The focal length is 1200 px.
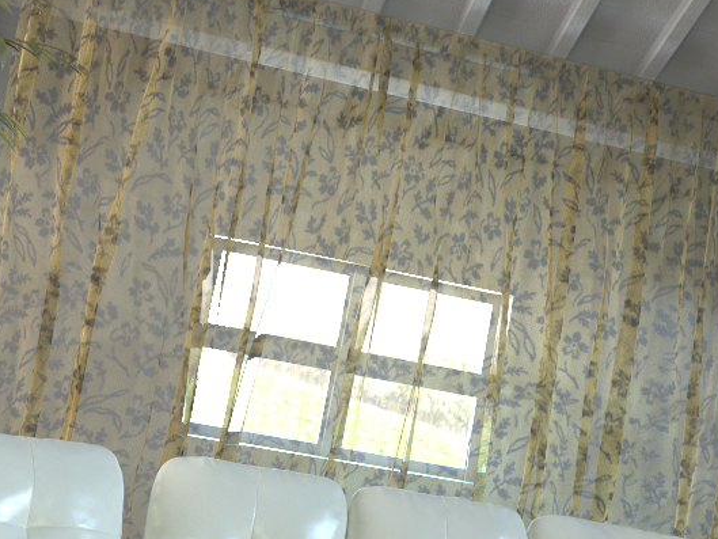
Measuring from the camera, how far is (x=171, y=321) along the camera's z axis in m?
10.8

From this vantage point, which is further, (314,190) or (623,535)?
(314,190)

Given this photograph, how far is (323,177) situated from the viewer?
11.0 metres

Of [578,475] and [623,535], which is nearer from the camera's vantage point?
[623,535]

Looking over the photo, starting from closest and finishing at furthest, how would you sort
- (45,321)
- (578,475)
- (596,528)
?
(596,528)
(578,475)
(45,321)

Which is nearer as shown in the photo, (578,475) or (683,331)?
(683,331)

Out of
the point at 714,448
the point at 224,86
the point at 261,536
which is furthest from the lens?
the point at 224,86

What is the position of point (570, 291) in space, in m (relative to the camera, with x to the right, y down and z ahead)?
(1.90, 0.19, 10.72)

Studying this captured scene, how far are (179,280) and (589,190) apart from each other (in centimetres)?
379

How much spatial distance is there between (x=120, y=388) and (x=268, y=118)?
2.71 m

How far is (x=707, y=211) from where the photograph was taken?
10.9 meters

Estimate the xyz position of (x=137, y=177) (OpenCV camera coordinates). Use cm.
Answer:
(-198, -83, 1090)

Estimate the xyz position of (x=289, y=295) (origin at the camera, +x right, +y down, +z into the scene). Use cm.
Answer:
(-61, 22, 1085)

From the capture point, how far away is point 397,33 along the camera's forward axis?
433 inches

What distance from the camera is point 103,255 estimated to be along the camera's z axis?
15862mm

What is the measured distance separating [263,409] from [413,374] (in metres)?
1.85

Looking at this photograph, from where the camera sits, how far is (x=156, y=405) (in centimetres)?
1065

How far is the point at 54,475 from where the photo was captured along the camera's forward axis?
111 inches

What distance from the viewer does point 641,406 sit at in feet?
34.5

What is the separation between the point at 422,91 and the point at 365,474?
3.36 meters

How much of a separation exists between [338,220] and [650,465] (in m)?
3.47

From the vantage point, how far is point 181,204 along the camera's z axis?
1096 centimetres

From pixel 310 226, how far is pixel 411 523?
7798 mm
